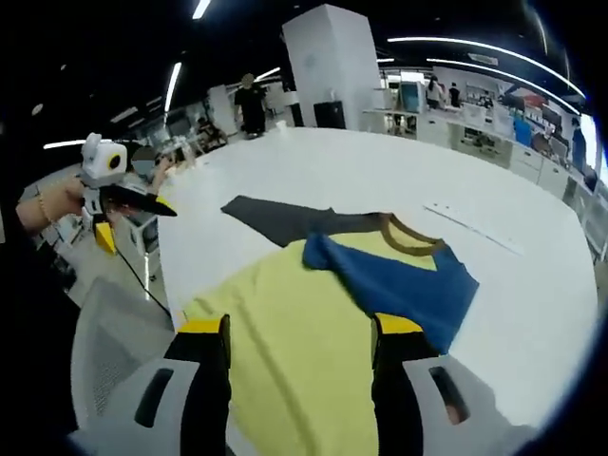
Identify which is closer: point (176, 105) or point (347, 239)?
point (347, 239)

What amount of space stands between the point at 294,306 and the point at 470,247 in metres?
0.353

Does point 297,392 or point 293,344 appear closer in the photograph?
point 297,392

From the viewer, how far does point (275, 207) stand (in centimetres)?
52.8

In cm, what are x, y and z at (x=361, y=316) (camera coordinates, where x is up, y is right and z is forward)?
(-12.1, 8.4, 25.0)

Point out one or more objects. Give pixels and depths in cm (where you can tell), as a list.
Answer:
- table (380, 171): 60.3 cm
- blue sleeve (408, 285): 26.8 cm
- grey chair (104, 352)
- thin pale strip (474, 228)

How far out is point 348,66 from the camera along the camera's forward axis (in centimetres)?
204.6

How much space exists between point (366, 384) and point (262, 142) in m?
1.391

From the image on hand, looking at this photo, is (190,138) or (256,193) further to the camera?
(190,138)

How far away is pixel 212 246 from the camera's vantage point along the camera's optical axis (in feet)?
1.458

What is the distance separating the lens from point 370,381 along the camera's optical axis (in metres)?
0.174

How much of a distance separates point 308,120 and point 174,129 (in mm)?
3818

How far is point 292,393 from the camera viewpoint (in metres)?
0.176

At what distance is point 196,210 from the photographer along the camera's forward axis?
0.622m

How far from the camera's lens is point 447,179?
0.502 meters

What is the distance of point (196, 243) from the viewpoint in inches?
18.38

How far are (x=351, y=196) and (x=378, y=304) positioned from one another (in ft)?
1.044

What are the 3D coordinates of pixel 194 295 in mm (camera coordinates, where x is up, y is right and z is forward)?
(-127, -200, 329)
